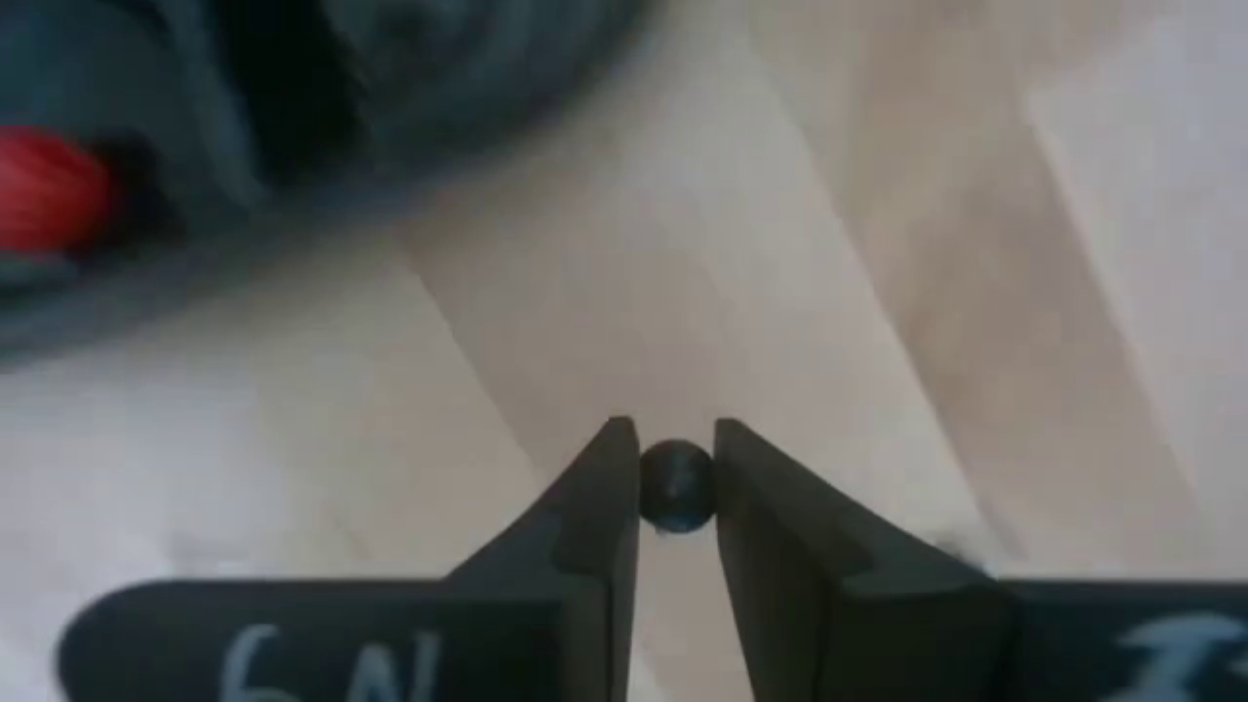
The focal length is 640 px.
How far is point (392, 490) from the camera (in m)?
0.157
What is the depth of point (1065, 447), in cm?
15.4
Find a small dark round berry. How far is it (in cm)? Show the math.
Position in the image: (677, 511)
Opposite edges: (678, 441), (678, 533)
Size in pixels = 533 − 441 = 92 px
Real size ≈ 1.4 cm
Depth = focal length × real size / size in pixels = 640 × 1.4 / 92 = 9.7 cm
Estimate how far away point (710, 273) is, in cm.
14.9
